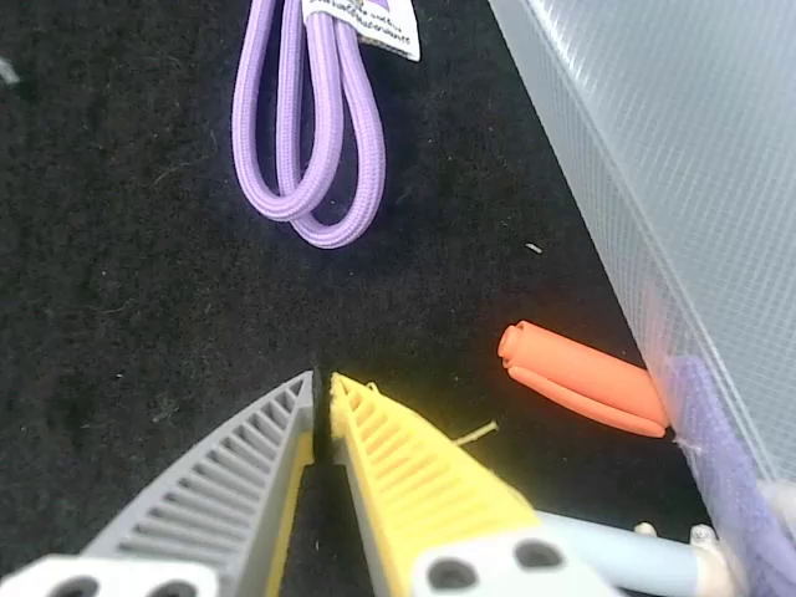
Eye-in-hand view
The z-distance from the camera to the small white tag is 13.4 centimetres.
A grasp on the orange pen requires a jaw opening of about 1.5 centimetres.
